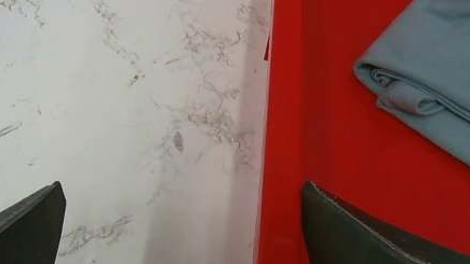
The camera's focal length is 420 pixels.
the marble forward offset from the gripper tips along the tool axis (m): 0.170
lateral gap from the gripper to the marble (m; use signs: + is right): -0.096
L/R of the turquoise cloth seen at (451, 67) w.r.t. gripper: right
